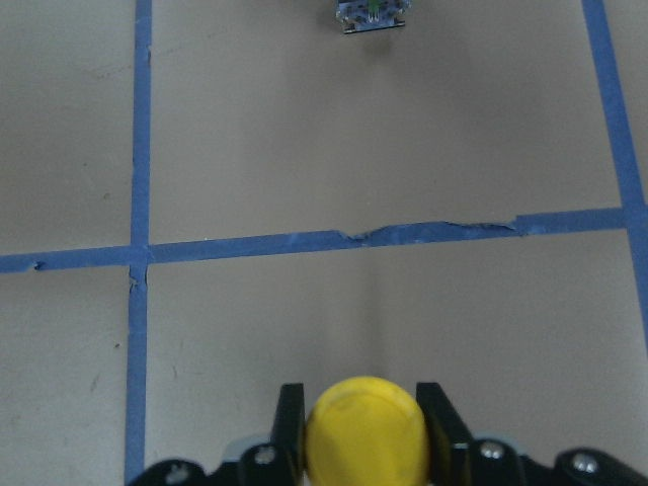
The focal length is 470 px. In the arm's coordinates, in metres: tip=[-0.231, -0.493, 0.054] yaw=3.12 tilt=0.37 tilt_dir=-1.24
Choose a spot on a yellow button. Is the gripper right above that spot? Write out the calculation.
Yellow button: pixel (366, 427)
Going straight down, the gripper lands at: (361, 413)
Error right in the image ≈ 0.003 m
Error up in the image ≈ -0.002 m
Image right, in the arm's axes = (cos(yaw), sin(yaw)) = (cos(3.12), sin(3.12)) = (-1.000, 0.022)
Image up, in the arm's axes = (-sin(yaw), cos(yaw)) = (-0.022, -1.000)
Move = error right * image right + error up * image up = 0.003 * (-1.000, 0.022) + (-0.002) * (-0.022, -1.000) = (-0.003, 0.002) m
Target = tip + move = (-0.231, -0.493) + (-0.003, 0.002) = (-0.234, -0.491) m
Length of the move = sqrt((-0.003)^2 + 0.002^2) = 0.004 m
Lined up (within 0.02 m)? 0.004 < 0.02, so yes
